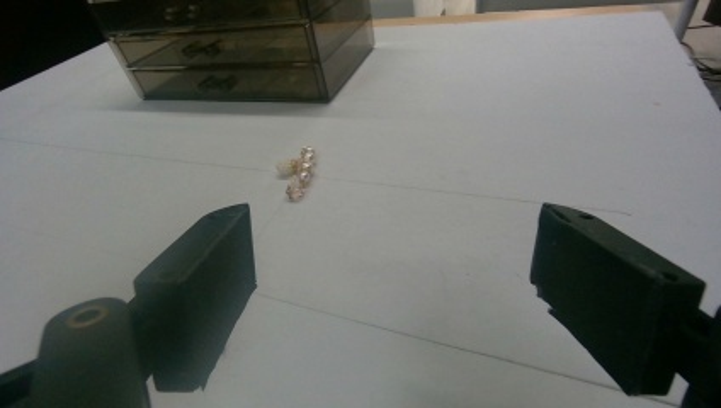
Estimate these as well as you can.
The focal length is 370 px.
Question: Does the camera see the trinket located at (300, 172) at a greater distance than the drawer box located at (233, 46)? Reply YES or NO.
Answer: NO.

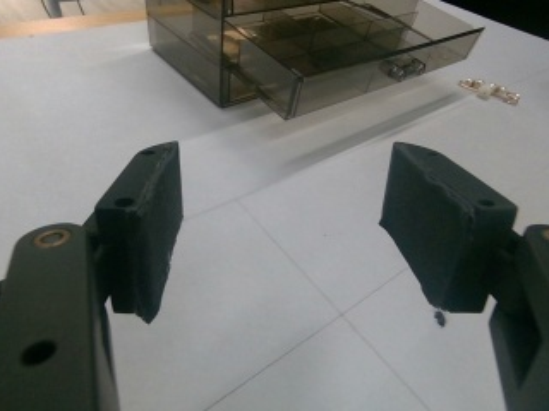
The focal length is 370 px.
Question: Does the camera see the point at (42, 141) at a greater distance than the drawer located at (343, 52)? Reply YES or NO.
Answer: NO.

